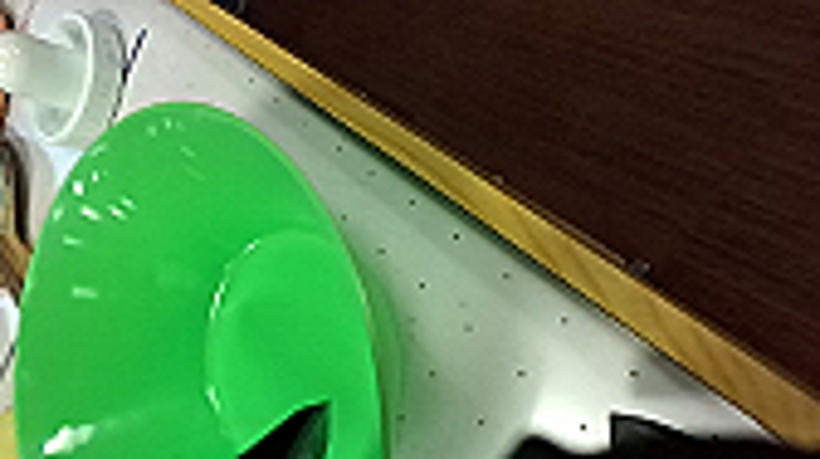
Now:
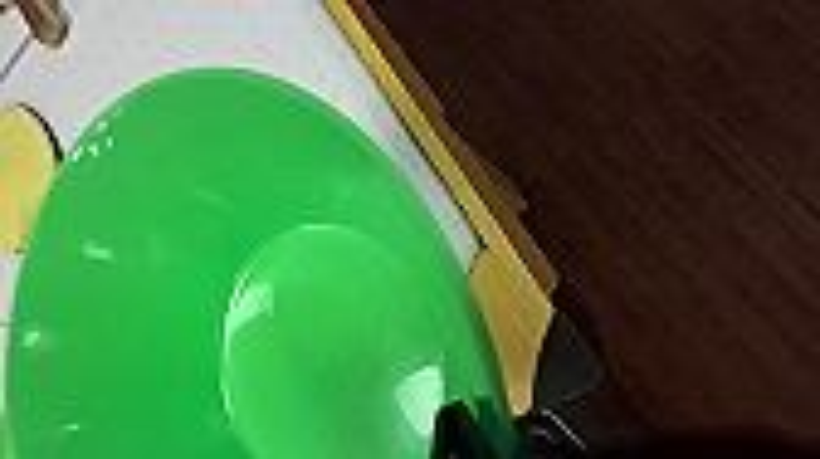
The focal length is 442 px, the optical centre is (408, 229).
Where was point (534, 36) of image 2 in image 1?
[592, 108]
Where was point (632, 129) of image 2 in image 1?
[764, 167]
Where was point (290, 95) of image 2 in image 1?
moved
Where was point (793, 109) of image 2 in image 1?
out of view
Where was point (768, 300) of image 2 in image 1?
out of view
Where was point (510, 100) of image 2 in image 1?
[591, 183]
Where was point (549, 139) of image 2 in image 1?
[659, 211]
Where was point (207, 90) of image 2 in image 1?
moved
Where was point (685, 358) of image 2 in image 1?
out of view
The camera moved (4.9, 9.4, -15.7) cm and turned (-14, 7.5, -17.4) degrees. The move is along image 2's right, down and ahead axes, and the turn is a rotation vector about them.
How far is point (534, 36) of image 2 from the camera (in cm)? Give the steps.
Same point in image 1: (592, 108)
Lens distortion: small
Corrected for the turn = (592, 108) rotated by (14, -7.5, 17.4) degrees = (585, 50)
Disparity in x = 585 - 534 = 51 px
Pixels from centre = 585 - 408 = 177 px
Depth = (focal length × move right - pixels from centre × move ahead) / disparity = (442 × 4.9 - 177 × (-15.7)) / 51 = (2165.8 - (-2778.9)) / 51 = 4944.7 / 51 = 97.0 cm
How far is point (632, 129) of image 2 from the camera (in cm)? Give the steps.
Same point in image 1: (764, 167)
Lens distortion: small
Corrected for the turn = (764, 167) rotated by (14, -7.5, 17.4) degrees = (705, 162)
Disparity in x = 705 - 632 = 73 px
Pixels from centre = 705 - 408 = 297 px
Depth = (focal length × move right - pixels from centre × move ahead) / disparity = (442 × 4.9 - 297 × (-15.7)) / 73 = (2165.8 - (-4662.9)) / 73 = 6828.7 / 73 = 93.5 cm
